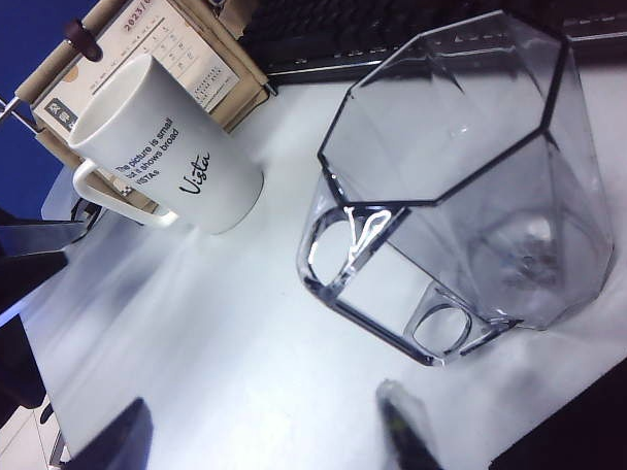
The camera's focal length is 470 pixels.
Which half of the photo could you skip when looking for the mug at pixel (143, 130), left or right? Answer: right
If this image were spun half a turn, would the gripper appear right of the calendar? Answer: no
